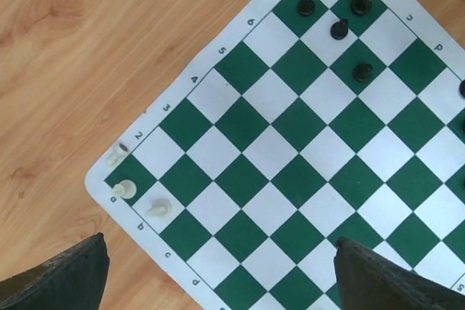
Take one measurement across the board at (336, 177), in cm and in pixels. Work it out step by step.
Physical span ~ 33.4 cm
Endpoints: (205, 309), (464, 51)
Apparent span = sqrt((464 - 205)**2 + (309 - 51)**2) = 366 px
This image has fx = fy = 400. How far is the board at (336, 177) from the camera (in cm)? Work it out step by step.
Distance from the camera = focal length * physical span / apparent span = 400 * 33.4 / 366 = 36.5 cm
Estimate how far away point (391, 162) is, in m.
0.36
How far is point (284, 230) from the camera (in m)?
0.37
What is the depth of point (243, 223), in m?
0.38
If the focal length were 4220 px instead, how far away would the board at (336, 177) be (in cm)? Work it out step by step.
Distance from the camera = focal length * physical span / apparent span = 4220 * 33.4 / 366 = 385.1 cm
